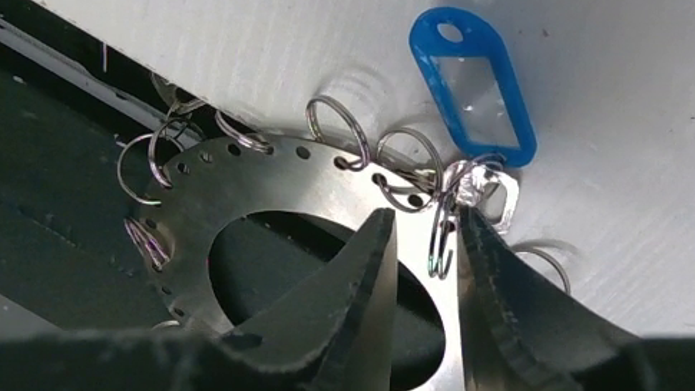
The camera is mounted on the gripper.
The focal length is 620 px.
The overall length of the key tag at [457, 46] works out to 4 centimeters.
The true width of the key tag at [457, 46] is 2 centimeters.
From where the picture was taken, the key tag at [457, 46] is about 14 centimeters away.
